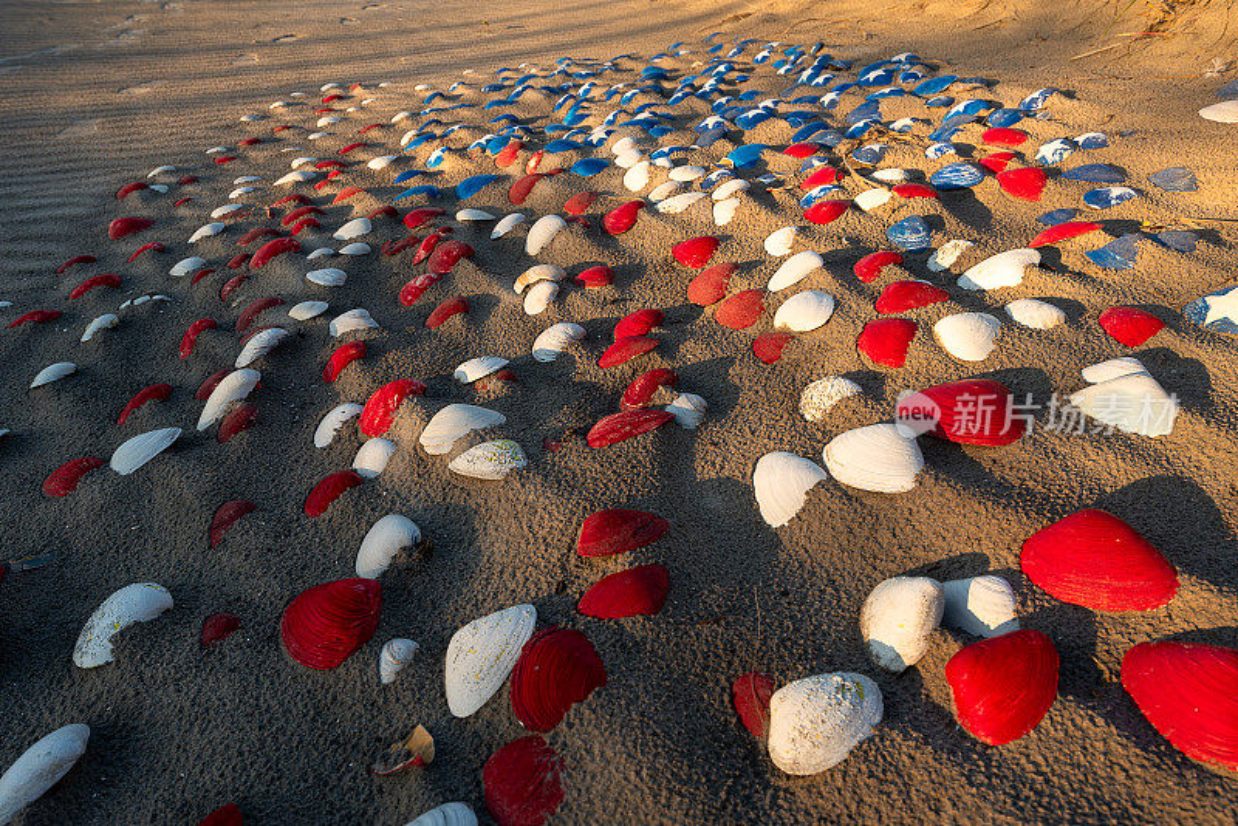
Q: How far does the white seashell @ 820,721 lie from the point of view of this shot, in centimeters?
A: 31.3
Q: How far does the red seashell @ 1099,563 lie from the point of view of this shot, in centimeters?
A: 33.5
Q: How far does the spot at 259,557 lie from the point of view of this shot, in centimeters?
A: 44.2
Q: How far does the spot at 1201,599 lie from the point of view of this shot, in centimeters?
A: 32.2
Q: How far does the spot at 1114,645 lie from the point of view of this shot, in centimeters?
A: 31.8
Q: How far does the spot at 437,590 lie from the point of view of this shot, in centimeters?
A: 40.2
